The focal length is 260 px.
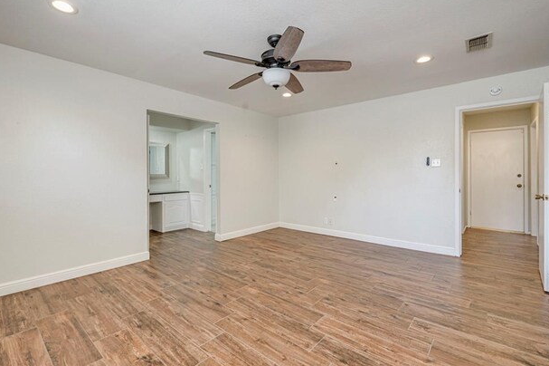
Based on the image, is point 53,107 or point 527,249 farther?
point 527,249

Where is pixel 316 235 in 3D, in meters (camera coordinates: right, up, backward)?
(0.85, -1.07, -5.37)

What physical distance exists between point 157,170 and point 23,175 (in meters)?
3.32

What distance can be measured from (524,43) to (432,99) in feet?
4.71

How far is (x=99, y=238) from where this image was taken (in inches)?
131

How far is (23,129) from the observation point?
279cm

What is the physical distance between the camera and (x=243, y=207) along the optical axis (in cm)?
533

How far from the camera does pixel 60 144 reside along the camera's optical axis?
3020 mm

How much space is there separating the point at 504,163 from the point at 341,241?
398cm

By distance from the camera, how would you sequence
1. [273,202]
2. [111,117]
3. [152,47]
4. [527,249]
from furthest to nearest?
1. [273,202]
2. [527,249]
3. [111,117]
4. [152,47]

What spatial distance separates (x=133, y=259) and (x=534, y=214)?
7.22m

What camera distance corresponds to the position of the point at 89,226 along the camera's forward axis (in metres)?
3.25

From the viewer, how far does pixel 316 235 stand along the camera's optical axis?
528cm

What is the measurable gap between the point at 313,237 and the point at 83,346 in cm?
390

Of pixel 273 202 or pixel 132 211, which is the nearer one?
pixel 132 211

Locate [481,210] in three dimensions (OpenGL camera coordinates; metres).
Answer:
(4.62, -0.62, -5.86)

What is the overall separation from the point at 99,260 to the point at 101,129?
1699mm

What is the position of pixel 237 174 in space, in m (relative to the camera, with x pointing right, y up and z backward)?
(-0.75, 0.17, -5.19)

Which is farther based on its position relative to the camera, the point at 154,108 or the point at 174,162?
the point at 174,162

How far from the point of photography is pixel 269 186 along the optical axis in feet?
19.5

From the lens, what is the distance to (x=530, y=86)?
3.39 m

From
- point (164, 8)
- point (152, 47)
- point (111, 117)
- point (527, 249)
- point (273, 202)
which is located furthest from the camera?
point (273, 202)

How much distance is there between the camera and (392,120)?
177 inches
